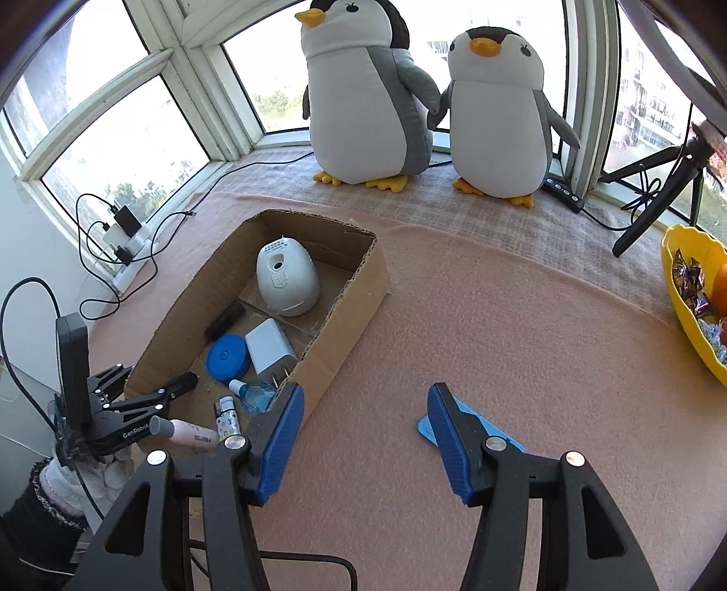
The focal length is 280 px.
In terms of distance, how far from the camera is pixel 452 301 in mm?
242

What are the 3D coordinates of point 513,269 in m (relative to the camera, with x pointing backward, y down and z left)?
(-0.242, -0.045, -0.144)

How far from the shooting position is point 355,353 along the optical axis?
23.8 cm

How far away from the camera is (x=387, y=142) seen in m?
0.297

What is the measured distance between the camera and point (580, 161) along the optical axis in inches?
9.17

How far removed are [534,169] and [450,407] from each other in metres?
0.290

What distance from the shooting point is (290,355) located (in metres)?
0.224

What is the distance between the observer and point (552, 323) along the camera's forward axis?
20.7cm

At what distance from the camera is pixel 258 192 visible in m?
0.439

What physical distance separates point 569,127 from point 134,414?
19.59 inches

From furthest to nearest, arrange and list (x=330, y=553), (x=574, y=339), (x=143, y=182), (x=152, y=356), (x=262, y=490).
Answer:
(x=143, y=182), (x=152, y=356), (x=574, y=339), (x=330, y=553), (x=262, y=490)

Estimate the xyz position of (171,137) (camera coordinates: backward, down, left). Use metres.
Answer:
(-0.449, -0.425, 0.463)

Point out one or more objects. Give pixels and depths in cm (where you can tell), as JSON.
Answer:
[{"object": "power strip", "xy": [129, 246], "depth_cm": 40.5}, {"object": "black tripod", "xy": [654, 205]}, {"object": "box", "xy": [345, 318], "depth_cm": 20.1}]

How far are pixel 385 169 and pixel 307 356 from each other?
0.274 m

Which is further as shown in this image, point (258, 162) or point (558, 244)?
point (258, 162)

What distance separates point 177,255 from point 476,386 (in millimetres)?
497

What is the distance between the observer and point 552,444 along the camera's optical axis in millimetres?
159

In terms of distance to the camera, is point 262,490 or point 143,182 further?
point 143,182
